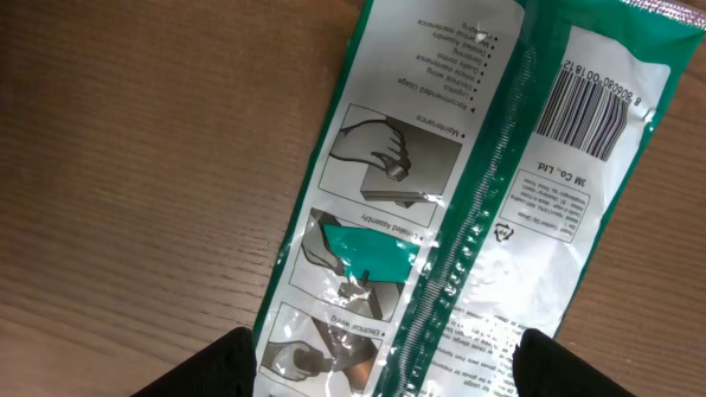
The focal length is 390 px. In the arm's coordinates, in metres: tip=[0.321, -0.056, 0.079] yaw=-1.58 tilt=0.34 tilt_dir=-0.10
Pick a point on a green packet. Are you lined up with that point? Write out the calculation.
Green packet: pixel (504, 95)
Going straight down, the gripper lands at: (374, 269)
Error right in the picture ≈ 0.051 m
Error up in the picture ≈ 0.074 m
Picture right, in the arm's axes = (cos(yaw), sin(yaw)) = (cos(-1.58), sin(-1.58)) = (-0.009, -1.000)
Picture up, in the arm's axes = (-sin(yaw), cos(yaw)) = (1.000, -0.009)
Move = error right · picture right + error up · picture up = 0.051 · (-0.009, -1.000) + 0.074 · (1.000, -0.009) = (0.074, -0.052) m
Target = tip + move = (0.321, -0.056) + (0.074, -0.052) = (0.395, -0.108) m
Length of the move = √(0.074² + (-0.052)²) = 0.090 m
Lined up (within 0.02 m)? 0.090 ≥ 0.02, so no
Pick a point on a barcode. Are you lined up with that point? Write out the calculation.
Barcode: pixel (583, 120)
Going straight down, the gripper lands at: (374, 269)
Error right in the picture ≈ 0.084 m
Error up in the picture ≈ 0.065 m
Picture right, in the arm's axes = (cos(yaw), sin(yaw)) = (cos(-1.58), sin(-1.58)) = (-0.009, -1.000)
Picture up, in the arm's axes = (-sin(yaw), cos(yaw)) = (1.000, -0.009)
Move = error right · picture right + error up · picture up = 0.084 · (-0.009, -1.000) + 0.065 · (1.000, -0.009) = (0.064, -0.085) m
Target = tip + move = (0.321, -0.056) + (0.064, -0.085) = (0.385, -0.141) m
Length of the move = √(0.064² + (-0.085)²) = 0.106 m
Lined up (within 0.02 m)? 0.106 ≥ 0.02, so no
